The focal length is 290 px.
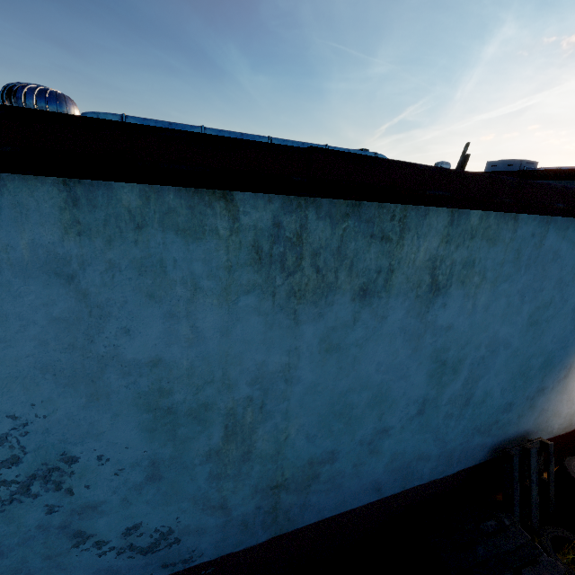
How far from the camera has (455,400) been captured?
311 cm

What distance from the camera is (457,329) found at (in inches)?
108

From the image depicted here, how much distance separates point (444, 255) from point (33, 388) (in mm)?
2939

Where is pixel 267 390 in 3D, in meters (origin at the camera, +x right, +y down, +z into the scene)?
(-0.15, 0.78, 2.19)

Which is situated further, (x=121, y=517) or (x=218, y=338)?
(x=121, y=517)

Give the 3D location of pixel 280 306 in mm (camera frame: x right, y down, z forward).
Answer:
(-47, 134, 1992)

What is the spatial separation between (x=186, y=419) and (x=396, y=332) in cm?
179

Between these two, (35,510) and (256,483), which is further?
(256,483)

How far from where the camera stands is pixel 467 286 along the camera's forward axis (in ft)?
8.48

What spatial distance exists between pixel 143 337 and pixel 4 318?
2.13 ft

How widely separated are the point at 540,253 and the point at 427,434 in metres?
2.17

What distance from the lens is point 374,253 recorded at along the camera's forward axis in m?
2.12

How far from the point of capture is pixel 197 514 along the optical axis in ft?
7.72

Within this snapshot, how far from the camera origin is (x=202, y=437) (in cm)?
212

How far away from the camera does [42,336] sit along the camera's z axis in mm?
1547

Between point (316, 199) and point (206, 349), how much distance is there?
1212 mm

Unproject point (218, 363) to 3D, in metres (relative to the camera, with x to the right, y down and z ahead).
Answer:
(-0.47, 0.52, 1.97)

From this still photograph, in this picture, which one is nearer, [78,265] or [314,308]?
[78,265]

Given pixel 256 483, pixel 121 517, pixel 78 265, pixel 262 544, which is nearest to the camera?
pixel 78 265

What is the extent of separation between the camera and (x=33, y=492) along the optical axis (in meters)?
1.81

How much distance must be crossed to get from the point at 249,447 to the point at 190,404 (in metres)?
0.68

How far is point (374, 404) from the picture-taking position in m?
2.67

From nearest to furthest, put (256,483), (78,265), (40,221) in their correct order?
(40,221), (78,265), (256,483)
